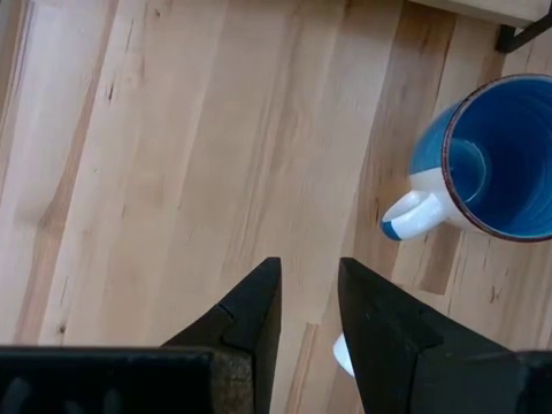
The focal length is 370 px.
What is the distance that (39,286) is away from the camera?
30.6 centimetres

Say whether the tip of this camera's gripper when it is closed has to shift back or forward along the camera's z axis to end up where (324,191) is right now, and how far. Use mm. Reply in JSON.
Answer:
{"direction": "forward", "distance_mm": 185}

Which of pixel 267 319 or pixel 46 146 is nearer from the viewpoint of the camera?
pixel 267 319

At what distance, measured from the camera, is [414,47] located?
29.0 centimetres

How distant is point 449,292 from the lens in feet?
0.950

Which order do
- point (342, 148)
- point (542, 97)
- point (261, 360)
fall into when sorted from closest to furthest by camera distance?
1. point (261, 360)
2. point (542, 97)
3. point (342, 148)

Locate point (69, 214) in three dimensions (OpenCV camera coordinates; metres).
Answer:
(-0.168, 0.006, 0.304)

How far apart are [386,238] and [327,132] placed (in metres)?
0.096

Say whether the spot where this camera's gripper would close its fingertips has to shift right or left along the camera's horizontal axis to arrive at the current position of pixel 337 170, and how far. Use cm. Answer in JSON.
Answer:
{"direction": "right", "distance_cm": 3.7}

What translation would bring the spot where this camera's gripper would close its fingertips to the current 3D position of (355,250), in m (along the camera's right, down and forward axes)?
(0.052, 0.014, 0.184)

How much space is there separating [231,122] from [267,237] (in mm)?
96

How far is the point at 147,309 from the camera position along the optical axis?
11.87 inches

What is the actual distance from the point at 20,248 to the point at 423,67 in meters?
0.357

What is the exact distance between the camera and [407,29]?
0.951 ft

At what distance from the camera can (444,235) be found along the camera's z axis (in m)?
0.290

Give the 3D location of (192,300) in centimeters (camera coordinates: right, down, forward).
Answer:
(-6.7, 7.5, 30.0)

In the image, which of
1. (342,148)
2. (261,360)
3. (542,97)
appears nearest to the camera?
(261,360)

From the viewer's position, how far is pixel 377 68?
0.956ft

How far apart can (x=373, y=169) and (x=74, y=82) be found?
25.1cm

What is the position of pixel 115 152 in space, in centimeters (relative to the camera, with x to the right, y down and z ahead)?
(-12.9, -4.4, 30.2)

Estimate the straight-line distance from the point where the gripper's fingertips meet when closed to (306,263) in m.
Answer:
0.188

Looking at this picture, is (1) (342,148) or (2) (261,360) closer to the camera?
(2) (261,360)

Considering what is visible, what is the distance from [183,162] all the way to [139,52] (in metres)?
0.096

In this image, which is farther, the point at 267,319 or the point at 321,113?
the point at 321,113

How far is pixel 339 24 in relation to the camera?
292 millimetres

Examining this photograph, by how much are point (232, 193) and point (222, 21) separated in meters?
0.138

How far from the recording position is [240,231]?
0.297m
